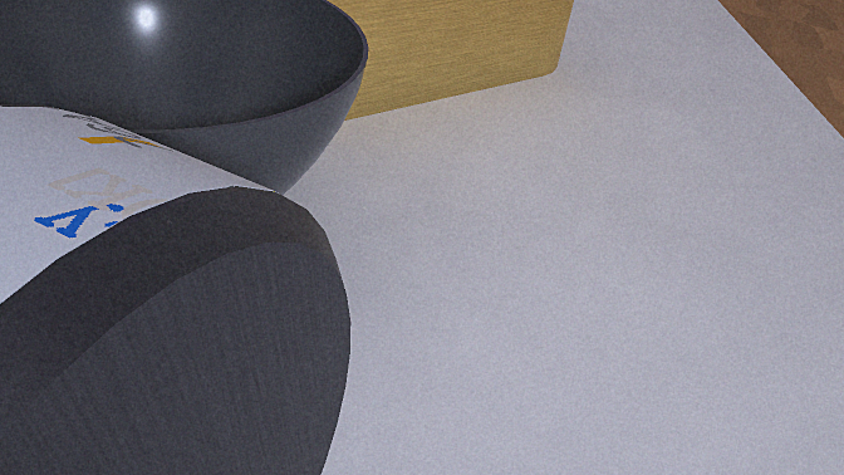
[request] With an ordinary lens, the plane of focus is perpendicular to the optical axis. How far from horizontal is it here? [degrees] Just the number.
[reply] 55
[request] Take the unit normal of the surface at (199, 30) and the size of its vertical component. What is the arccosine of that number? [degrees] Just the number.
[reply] 65
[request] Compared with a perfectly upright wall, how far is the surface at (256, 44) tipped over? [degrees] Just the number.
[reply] 25
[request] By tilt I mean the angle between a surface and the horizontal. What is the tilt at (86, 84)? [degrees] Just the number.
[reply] 55
